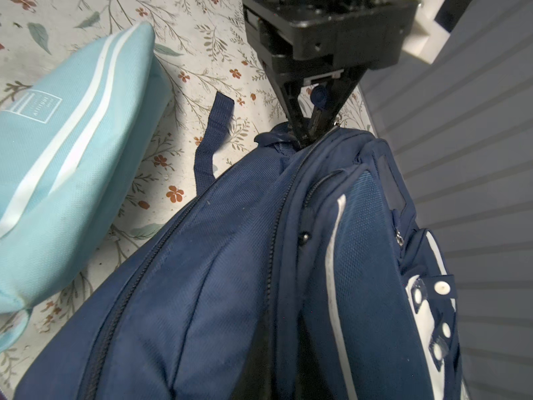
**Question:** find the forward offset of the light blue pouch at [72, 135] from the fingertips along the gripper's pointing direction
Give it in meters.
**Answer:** Roughly 0.105 meters.

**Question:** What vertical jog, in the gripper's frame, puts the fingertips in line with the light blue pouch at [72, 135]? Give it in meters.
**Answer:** Up: 0.050 meters.

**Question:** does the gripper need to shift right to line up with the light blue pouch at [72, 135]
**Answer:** no

